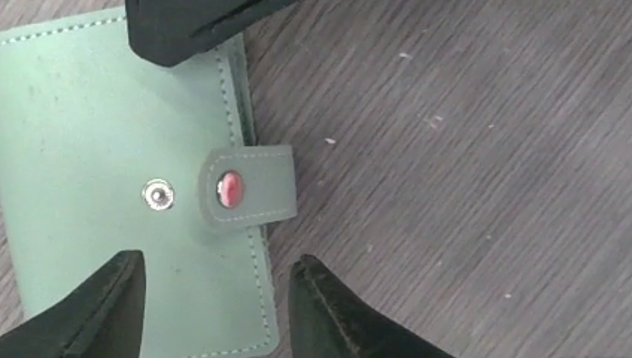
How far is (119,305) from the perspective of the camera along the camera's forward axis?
0.108 metres

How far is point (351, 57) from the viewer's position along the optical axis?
0.203m

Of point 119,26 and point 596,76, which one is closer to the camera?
point 119,26

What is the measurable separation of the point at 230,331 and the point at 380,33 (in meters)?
0.101

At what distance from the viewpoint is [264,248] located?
0.183 m

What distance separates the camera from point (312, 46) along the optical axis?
20.0cm

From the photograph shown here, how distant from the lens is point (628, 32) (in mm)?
216

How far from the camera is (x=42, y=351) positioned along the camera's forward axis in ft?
0.270

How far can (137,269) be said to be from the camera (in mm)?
131

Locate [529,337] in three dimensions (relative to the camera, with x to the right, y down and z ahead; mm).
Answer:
(70, 53, 224)

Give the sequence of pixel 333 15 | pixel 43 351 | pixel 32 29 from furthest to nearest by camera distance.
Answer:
1. pixel 333 15
2. pixel 32 29
3. pixel 43 351

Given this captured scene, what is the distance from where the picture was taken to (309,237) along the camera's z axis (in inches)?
8.19

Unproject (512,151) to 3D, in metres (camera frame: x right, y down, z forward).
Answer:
(0.061, -0.009, 0.215)

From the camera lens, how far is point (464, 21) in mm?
207

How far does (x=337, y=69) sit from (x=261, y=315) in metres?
0.078

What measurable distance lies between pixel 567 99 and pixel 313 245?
9.2cm

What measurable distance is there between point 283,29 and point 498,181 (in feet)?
0.275

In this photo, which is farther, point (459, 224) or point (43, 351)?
point (459, 224)

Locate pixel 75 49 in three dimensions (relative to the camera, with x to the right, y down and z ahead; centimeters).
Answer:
(-6.5, -3.5, 16.8)

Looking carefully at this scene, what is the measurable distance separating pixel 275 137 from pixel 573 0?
101mm

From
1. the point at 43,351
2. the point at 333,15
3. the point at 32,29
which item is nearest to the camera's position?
the point at 43,351

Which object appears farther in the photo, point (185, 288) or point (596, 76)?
point (596, 76)

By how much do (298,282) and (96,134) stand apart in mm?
79
